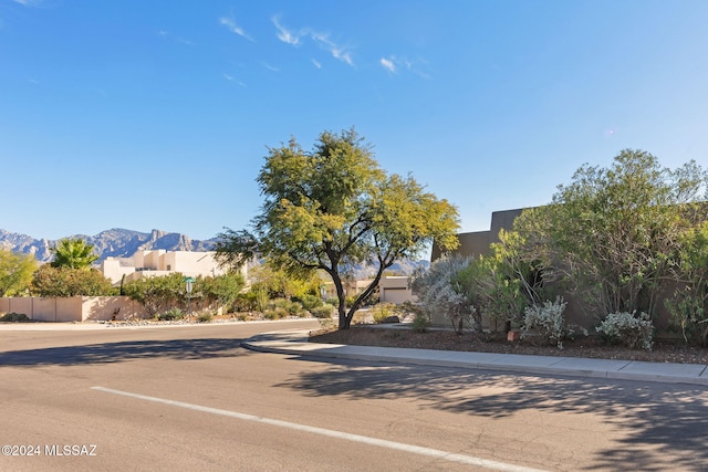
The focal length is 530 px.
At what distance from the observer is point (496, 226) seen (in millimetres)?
19344

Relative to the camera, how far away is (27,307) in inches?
1618

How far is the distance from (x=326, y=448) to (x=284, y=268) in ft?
47.9

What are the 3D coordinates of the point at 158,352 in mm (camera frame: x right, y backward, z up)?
(-6406, -17266, -3811)

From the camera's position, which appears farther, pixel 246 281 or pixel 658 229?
pixel 246 281

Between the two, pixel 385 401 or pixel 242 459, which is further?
pixel 385 401

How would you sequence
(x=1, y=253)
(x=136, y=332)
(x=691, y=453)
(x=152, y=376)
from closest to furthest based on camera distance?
(x=691, y=453) < (x=152, y=376) < (x=136, y=332) < (x=1, y=253)

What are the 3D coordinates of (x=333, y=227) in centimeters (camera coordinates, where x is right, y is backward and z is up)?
(-65, -1675, 28)

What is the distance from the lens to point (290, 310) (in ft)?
137

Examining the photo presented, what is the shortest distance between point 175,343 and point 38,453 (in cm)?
1499

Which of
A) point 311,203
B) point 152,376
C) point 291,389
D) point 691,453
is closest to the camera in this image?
point 691,453

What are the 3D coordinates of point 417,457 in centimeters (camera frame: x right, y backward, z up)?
(70, -580, -244)

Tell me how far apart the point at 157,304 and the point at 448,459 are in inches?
1527

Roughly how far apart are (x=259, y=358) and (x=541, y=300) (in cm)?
831

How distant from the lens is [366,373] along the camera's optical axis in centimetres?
1202

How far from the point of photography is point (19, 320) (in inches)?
1558

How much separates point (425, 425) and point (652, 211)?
9130mm

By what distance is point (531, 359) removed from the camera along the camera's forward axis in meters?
12.5

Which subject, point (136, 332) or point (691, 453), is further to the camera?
point (136, 332)

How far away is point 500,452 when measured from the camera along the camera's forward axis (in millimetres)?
5910

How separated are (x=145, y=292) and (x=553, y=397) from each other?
36192 millimetres

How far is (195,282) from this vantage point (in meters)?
40.8

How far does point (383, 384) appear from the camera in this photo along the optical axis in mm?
10469
